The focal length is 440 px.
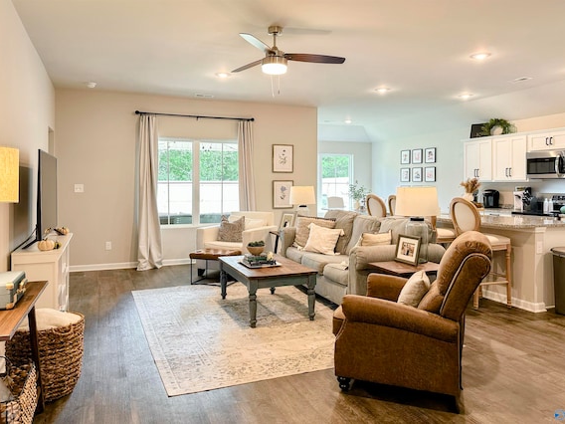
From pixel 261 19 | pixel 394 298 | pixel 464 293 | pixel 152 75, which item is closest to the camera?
pixel 464 293

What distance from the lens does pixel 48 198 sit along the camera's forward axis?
4.18 m

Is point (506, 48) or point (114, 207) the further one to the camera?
point (114, 207)

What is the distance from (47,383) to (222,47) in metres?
3.49

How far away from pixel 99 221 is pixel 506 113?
23.1ft

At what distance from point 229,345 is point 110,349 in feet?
3.10

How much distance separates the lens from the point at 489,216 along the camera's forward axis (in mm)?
5466

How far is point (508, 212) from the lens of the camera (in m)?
7.67

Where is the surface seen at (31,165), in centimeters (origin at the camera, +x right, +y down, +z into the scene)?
(-246, -45, 422)

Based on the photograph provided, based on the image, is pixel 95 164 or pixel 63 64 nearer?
pixel 63 64

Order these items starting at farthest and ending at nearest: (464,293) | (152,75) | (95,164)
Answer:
(95,164) → (152,75) → (464,293)

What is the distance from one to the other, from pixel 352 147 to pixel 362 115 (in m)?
2.22

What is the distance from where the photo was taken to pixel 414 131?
9706 mm

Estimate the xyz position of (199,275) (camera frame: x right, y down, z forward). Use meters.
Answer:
(-1.18, 0.89, 6.14)

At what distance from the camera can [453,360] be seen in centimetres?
251

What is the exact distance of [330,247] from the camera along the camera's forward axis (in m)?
5.11

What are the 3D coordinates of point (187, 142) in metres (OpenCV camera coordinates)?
(-1.58, -1.15, 7.23)

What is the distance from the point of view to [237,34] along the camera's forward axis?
4205mm

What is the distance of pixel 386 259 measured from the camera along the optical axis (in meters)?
4.06

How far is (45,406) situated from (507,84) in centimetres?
671

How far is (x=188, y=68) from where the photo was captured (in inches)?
210

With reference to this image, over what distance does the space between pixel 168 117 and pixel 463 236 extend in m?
5.50

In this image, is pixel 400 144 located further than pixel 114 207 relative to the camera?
Yes
